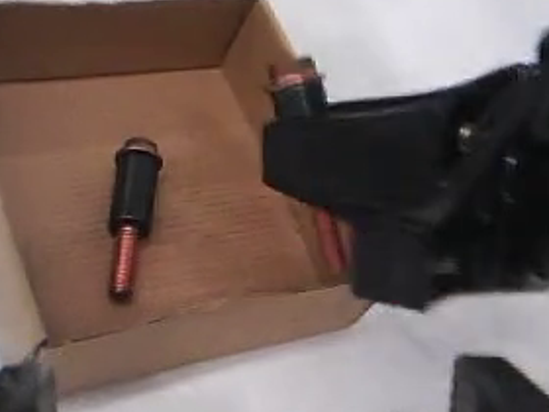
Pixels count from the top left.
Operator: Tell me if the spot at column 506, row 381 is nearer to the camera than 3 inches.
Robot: nope
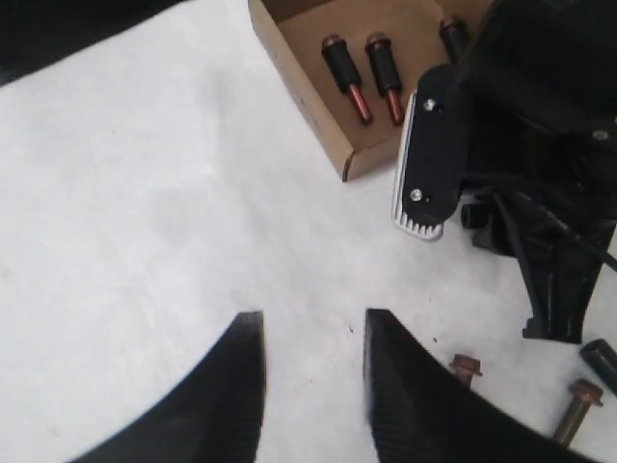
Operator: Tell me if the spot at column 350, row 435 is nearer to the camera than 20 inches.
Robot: yep
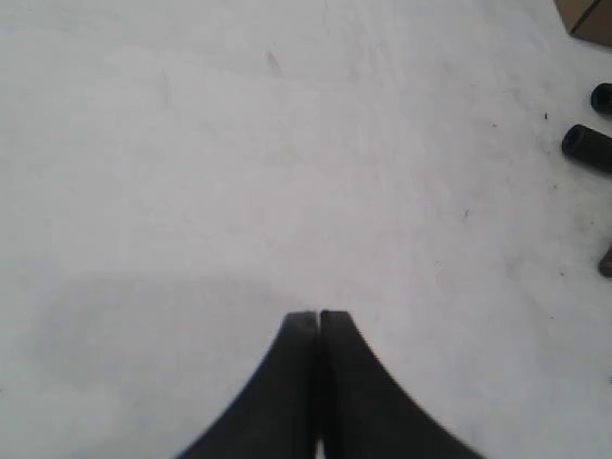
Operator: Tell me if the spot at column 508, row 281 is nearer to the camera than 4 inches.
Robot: nope
